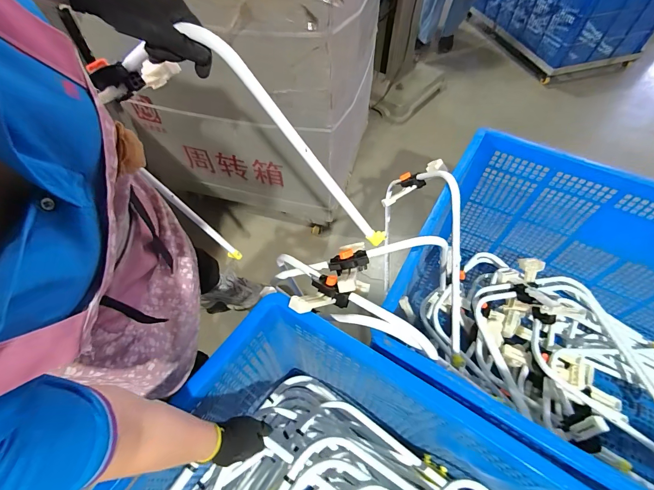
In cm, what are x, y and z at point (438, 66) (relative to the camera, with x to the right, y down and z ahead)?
(81.6, -131.3, 243.5)

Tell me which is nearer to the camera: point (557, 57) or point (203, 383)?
point (203, 383)

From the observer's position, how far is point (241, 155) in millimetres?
1148

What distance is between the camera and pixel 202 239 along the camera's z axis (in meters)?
1.35

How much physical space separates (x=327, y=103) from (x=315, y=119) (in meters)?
0.06

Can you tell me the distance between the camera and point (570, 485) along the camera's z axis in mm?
444

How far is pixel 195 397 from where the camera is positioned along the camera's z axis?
1.708 ft

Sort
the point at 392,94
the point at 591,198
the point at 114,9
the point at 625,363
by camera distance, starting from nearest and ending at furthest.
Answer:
the point at 114,9
the point at 591,198
the point at 625,363
the point at 392,94

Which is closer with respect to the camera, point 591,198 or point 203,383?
point 203,383

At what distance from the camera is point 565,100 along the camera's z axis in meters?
2.14

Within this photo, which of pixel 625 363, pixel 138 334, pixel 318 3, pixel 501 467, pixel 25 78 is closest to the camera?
pixel 25 78

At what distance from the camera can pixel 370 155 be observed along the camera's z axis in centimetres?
196.2

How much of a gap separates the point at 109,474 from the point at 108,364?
251 millimetres

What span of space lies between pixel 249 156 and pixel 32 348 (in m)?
1.01

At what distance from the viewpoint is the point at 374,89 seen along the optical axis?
1.98 meters

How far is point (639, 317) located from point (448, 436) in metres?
0.95

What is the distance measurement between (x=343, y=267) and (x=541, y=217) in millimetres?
707

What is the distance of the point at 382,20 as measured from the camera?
1.76 meters

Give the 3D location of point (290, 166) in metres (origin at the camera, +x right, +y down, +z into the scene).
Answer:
(-0.124, -0.269, 1.134)

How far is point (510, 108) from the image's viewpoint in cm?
226.4

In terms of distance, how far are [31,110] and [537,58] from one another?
283.7 centimetres

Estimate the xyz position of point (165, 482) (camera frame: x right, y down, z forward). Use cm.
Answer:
(-28.9, 42.4, 59.0)
